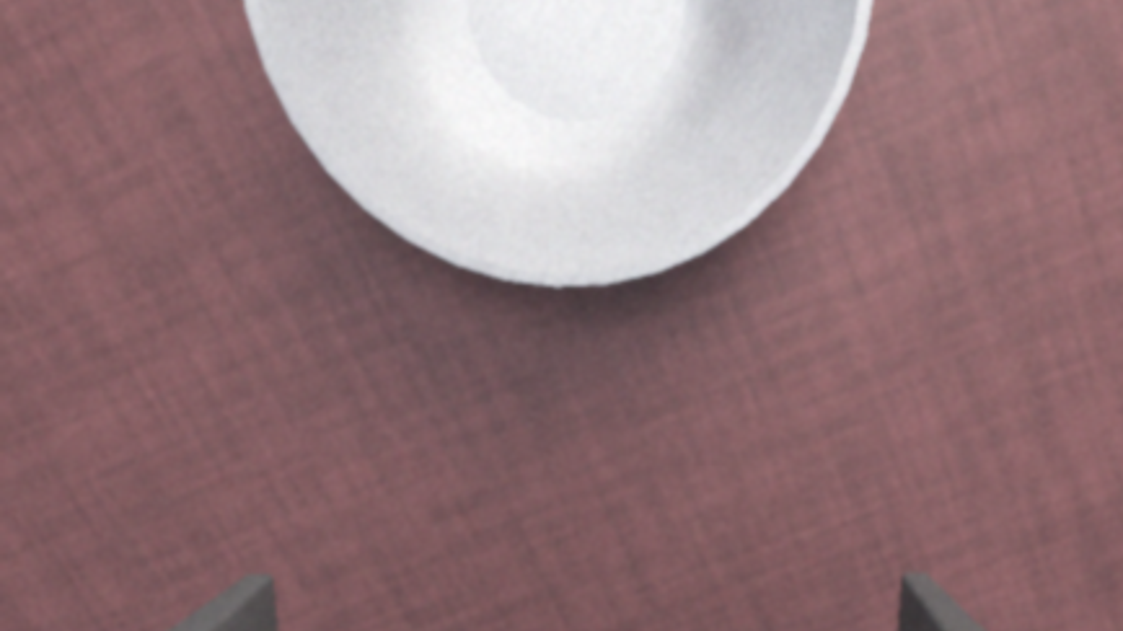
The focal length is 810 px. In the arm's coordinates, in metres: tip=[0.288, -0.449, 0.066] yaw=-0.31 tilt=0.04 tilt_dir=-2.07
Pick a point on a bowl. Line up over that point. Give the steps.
Bowl: at (560, 76)
Going straight down, the gripper lands at: (623, 409)
Error right in the picture ≈ -0.019 m
Error up in the picture ≈ 0.111 m
Picture right, in the arm's axes = (cos(yaw), sin(yaw)) = (cos(-0.31), sin(-0.31)) = (0.952, -0.305)
Picture up, in the arm's axes = (-sin(yaw), cos(yaw)) = (0.305, 0.952)
Move = error right · picture right + error up · picture up = -0.019 · (0.952, -0.305) + 0.111 · (0.305, 0.952) = (0.016, 0.111) m
New position = tip + move = (0.288, -0.449) + (0.016, 0.111) = (0.304, -0.338) m
Length of the move = √(0.016² + 0.111²) = 0.112 m
Lined up before moving (within 0.02 m)? 0.112 ≥ 0.02, so no
